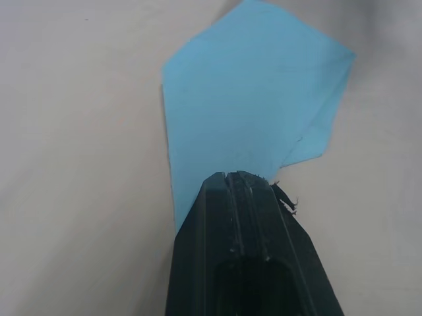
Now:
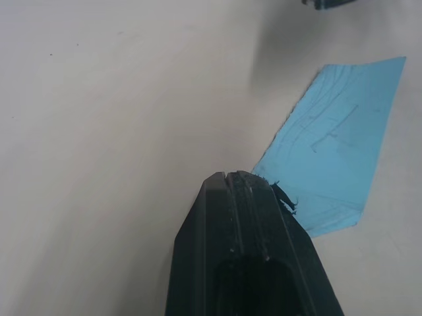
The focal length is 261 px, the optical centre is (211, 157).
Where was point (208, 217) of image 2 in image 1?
on the gripper
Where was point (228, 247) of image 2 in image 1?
on the gripper
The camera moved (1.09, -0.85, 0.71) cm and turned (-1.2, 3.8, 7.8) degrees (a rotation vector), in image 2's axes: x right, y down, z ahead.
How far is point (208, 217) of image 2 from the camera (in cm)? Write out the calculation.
In image 1: it moves with the camera, so can't triangulate
Depth by eye ≈ 6.3 cm
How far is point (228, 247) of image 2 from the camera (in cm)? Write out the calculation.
In image 1: it moves with the camera, so can't triangulate
Depth by eye ≈ 5.7 cm
